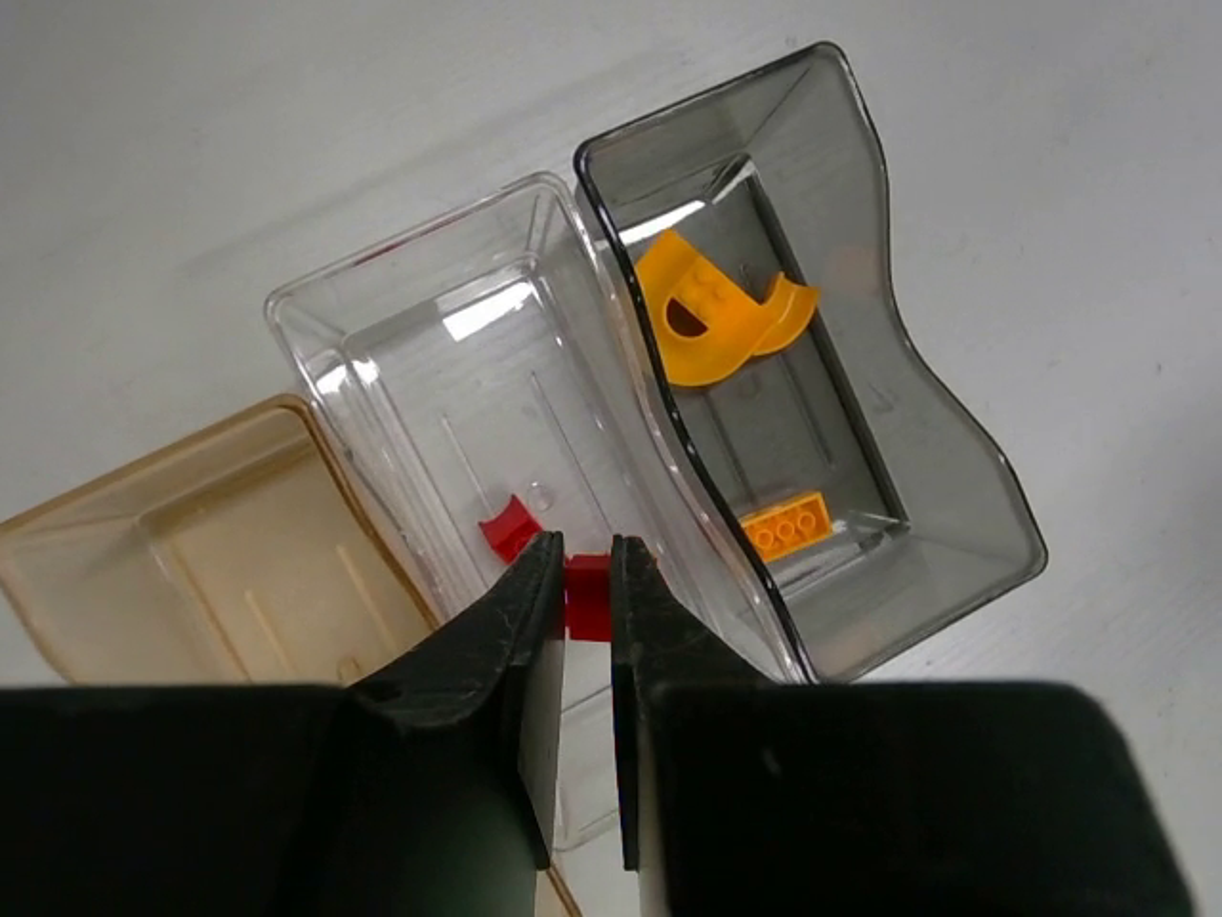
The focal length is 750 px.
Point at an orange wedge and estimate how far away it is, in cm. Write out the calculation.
Location: (715, 318)
Opposite edges: (686, 386), (730, 278)
Size in the image = √((730 - 686)² + (386 - 278)²) = 117 px
Real size ≈ 3.7 cm
Depth = focal length × real size / size in the image = 750 × 3.7 / 117 = 23.7 cm
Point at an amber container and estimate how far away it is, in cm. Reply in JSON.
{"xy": [172, 554], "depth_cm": 23.6}
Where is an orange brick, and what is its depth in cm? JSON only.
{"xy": [793, 526], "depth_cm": 25.5}
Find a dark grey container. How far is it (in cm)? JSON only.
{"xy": [955, 478], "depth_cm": 23.0}
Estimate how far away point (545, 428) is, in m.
0.25
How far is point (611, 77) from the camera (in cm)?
25.1
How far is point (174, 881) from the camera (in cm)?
2.8
